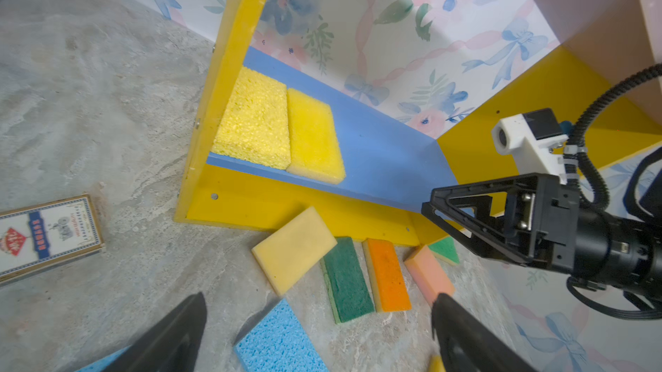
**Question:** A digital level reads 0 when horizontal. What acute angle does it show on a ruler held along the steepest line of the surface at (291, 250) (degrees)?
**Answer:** About 12°.

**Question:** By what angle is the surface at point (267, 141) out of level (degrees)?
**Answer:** About 1°.

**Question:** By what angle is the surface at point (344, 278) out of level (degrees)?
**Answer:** About 1°.

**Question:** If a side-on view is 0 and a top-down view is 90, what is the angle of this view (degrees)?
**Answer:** About 41°.

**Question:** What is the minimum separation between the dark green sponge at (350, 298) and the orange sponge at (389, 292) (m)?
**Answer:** About 0.026 meters.

